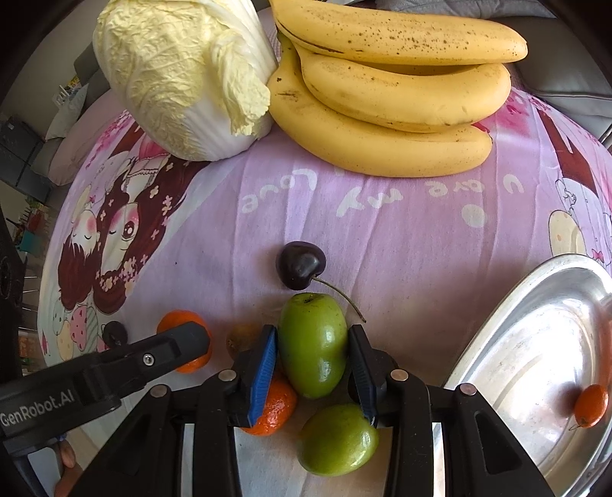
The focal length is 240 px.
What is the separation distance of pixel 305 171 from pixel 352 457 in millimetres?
173

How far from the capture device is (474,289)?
0.112m

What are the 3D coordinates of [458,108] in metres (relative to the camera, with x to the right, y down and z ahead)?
(0.084, -0.092, 0.090)

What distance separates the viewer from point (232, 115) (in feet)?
0.309

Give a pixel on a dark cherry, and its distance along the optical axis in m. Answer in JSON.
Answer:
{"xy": [300, 265], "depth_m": 0.125}

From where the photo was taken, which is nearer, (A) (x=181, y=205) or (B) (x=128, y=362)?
(B) (x=128, y=362)

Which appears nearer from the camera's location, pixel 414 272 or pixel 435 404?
pixel 435 404

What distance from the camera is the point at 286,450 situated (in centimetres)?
11.5

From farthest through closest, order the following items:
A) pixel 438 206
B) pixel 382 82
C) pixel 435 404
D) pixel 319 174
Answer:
1. pixel 319 174
2. pixel 438 206
3. pixel 382 82
4. pixel 435 404

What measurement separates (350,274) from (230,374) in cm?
8.5

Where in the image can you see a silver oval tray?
(528,344)

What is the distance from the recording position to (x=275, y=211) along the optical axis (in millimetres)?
150

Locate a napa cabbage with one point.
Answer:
(180,73)

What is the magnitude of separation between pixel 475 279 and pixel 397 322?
0.055m

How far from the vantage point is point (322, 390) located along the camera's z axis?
0.342 ft

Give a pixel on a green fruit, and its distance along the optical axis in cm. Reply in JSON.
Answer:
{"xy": [313, 344], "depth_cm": 10.3}

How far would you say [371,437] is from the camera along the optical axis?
0.290 feet

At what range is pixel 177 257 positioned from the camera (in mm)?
162

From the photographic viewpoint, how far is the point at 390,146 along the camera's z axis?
4.89 inches

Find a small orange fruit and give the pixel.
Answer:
(592,405)

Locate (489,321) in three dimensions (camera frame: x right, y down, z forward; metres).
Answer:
(0.082, 0.024, 0.082)

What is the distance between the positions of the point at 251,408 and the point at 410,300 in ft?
0.320
